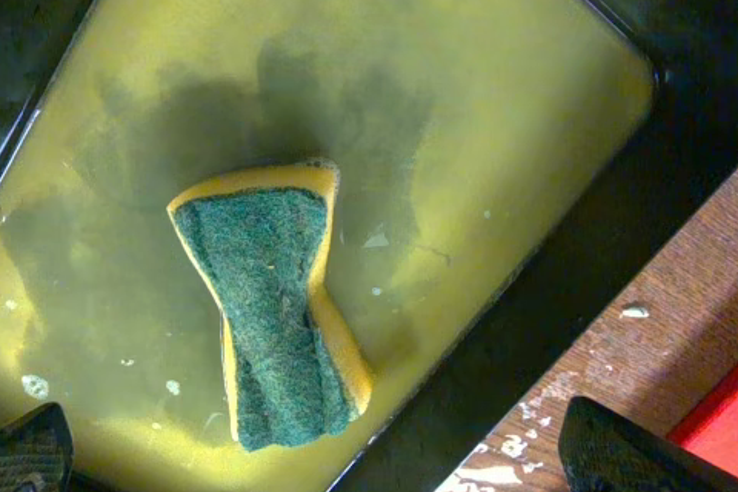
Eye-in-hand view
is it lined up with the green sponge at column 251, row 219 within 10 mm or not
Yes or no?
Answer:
No.
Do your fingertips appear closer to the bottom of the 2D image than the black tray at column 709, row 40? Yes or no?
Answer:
Yes.
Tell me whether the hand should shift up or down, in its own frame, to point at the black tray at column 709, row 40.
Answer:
up
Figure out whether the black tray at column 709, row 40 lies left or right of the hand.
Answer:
right
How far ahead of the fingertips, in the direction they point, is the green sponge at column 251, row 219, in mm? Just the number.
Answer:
65
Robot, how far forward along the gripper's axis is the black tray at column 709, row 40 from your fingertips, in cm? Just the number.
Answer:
9
